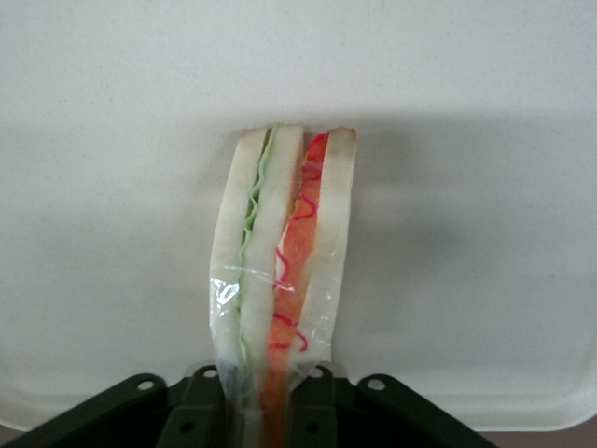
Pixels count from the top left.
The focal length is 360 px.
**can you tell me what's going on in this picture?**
a sandwich in clear plastic wrap is between the black jaws of a gripper at the bottom of the picture. it has white bread with green and orange-red layers, and some squiggly red lines over the orange part. behind it is a plain white surface with rounded corners that looks like a tray.

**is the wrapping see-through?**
yes, it's clear plastic.

**Say which is more distant from the camera: point <92, 147> or the wrapped sandwich at <280, 280>.**
Point <92, 147>

**distance camera point <217, 67>**
Around 0.149 m

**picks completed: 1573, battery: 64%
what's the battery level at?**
64%

**distance from camera to point <129, 104>?**
Around 0.155 m

**Say the depth of point <366, 345>.**
Around 0.207 m

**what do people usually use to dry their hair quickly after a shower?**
a hair dryer

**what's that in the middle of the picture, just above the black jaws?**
it's a sandwich in plastic wrap.

